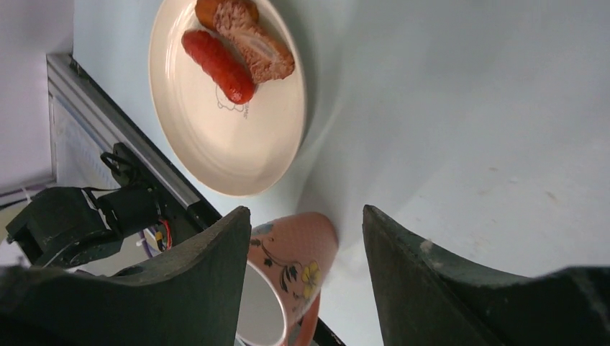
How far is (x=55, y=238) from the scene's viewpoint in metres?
0.318

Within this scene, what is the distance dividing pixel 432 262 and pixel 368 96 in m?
0.174

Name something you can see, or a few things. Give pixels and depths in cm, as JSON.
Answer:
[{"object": "plate", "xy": [230, 137], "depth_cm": 32.2}, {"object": "mug", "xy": [296, 259], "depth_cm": 22.5}]

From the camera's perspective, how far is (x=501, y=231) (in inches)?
8.23

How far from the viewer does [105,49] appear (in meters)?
0.407

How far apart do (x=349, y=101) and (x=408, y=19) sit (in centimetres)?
6.9

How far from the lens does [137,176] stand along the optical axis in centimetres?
43.5

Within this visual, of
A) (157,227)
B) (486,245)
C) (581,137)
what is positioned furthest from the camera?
(157,227)

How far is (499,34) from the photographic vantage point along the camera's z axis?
17.8 centimetres

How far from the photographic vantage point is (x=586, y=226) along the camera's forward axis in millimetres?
183

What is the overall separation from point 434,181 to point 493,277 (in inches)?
6.85

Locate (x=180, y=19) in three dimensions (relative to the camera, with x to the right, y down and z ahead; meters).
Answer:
(-0.121, -0.147, 0.292)

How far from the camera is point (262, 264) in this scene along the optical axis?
0.207 meters

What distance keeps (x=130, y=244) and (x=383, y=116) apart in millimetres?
499

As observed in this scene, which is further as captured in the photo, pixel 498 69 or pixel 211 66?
pixel 211 66

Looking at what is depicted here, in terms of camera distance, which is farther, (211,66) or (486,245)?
(211,66)

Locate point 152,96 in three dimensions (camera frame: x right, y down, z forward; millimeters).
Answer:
(-168, -85, 334)

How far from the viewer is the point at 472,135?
202 millimetres
